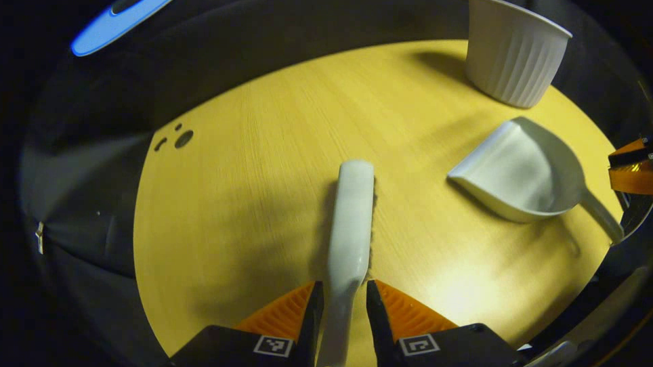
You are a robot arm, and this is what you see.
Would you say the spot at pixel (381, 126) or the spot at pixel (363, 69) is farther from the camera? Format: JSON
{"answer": "spot at pixel (363, 69)"}
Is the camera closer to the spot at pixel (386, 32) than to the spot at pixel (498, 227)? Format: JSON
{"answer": false}
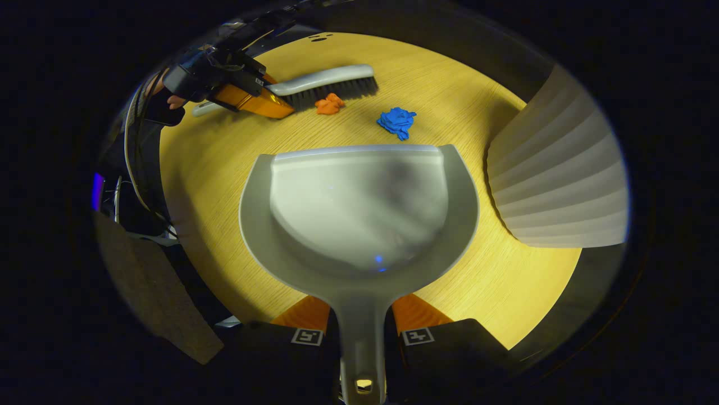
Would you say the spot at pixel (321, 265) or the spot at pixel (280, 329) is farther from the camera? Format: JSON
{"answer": "spot at pixel (321, 265)"}
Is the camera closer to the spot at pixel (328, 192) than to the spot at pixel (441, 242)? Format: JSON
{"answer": false}
